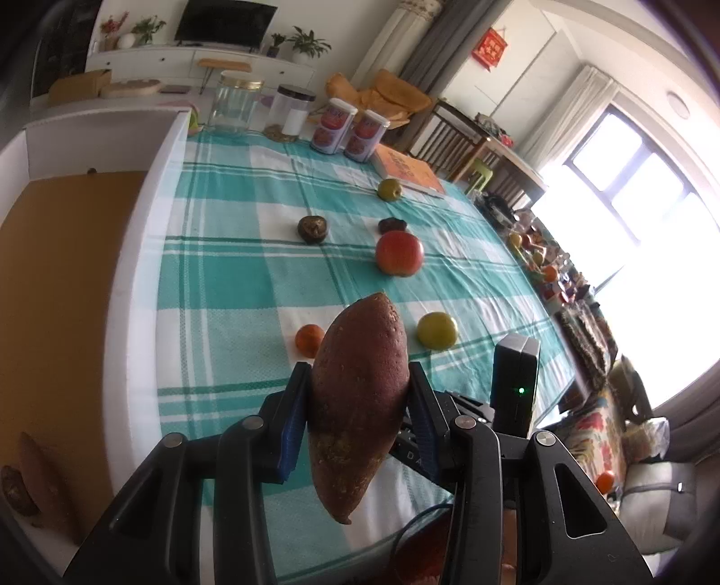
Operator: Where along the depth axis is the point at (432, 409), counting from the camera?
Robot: Around 8.6 centimeters.
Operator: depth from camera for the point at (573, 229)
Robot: Around 240.1 centimeters.
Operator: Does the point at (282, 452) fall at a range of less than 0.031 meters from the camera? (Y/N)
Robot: N.
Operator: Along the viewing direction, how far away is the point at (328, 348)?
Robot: Around 11.3 centimeters.
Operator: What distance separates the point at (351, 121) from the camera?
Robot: Around 49.9 centimeters.
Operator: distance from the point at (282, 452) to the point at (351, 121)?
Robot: Around 59.8 centimeters.
